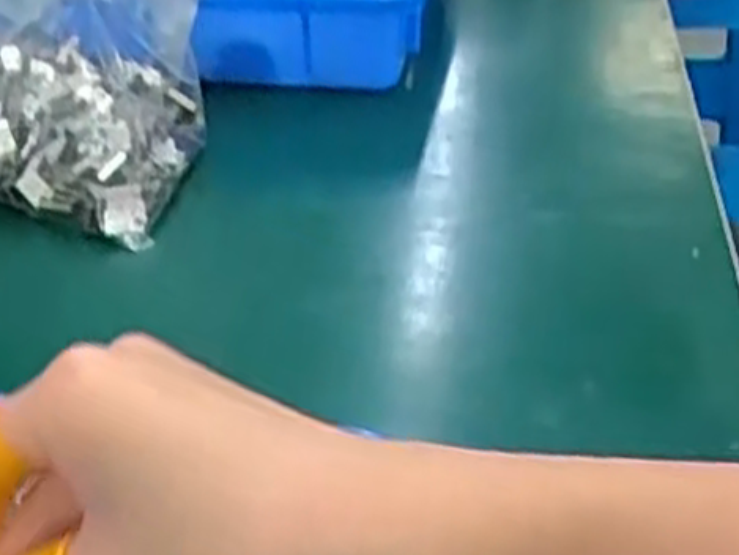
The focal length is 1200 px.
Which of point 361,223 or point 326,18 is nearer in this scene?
point 361,223

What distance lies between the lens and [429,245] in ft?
1.822

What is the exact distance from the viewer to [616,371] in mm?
471

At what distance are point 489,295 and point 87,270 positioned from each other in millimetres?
194

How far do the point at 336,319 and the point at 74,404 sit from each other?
0.227 m

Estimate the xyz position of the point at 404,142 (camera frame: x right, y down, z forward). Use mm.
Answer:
(19, -74, 666)

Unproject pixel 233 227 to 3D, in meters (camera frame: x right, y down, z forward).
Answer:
(-0.066, -0.024, 0.586)

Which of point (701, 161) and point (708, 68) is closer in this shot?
point (701, 161)

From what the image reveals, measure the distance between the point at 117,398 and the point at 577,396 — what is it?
22.4cm

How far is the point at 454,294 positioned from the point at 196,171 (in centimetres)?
17.8

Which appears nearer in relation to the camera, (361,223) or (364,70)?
(361,223)

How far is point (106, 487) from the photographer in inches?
11.24

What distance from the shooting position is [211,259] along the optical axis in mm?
561

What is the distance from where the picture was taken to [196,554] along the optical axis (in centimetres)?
28.0

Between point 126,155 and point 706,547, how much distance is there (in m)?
0.363

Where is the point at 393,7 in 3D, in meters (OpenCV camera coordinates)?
(0.013, -0.146, 0.656)

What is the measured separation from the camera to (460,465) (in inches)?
11.77

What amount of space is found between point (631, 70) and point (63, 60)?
0.331 meters

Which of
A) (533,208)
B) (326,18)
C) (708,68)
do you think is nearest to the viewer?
(533,208)

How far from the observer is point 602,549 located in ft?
0.991

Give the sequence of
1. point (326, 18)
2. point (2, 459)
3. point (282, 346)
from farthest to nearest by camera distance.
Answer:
point (326, 18), point (282, 346), point (2, 459)

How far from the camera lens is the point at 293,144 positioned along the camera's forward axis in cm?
66.6

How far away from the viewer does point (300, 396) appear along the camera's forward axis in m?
0.499
